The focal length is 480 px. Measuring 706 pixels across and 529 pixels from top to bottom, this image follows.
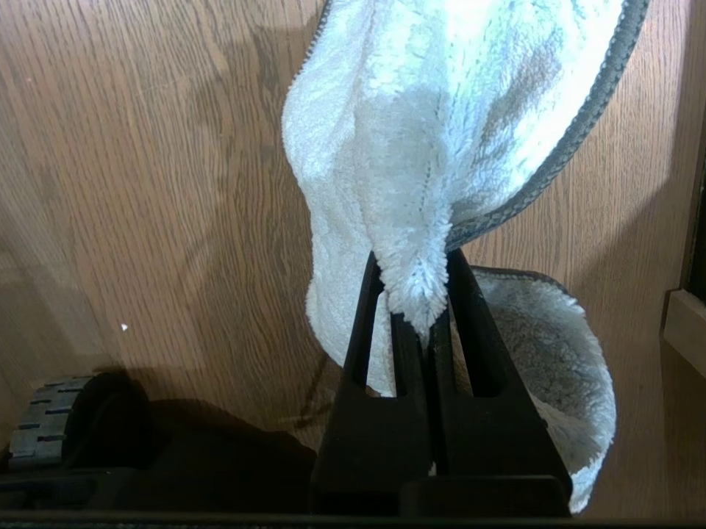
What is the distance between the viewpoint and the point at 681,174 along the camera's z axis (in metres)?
0.456

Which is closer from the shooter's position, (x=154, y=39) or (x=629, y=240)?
(x=154, y=39)

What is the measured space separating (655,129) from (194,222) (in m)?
0.460

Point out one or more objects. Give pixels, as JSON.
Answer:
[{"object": "small pale blue-green microfibre cloth", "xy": [448, 125]}]

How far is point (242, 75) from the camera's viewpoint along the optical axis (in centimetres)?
41.7

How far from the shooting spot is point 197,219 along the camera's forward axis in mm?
475

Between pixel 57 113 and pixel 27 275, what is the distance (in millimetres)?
179

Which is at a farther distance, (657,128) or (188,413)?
(188,413)

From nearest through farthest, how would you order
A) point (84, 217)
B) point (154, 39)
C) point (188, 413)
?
point (154, 39) < point (84, 217) < point (188, 413)

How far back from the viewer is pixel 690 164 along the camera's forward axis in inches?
17.79

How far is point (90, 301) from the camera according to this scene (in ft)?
1.698

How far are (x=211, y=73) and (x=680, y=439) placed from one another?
68.3cm

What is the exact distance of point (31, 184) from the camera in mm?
466

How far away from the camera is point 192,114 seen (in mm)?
433

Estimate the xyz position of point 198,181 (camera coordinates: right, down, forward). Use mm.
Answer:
(-147, -79, 459)

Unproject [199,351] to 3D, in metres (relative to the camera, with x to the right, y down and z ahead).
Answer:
(-0.172, 0.098, 0.538)

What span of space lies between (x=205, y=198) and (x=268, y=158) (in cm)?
7.5

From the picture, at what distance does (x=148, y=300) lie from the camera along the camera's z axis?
1.687ft
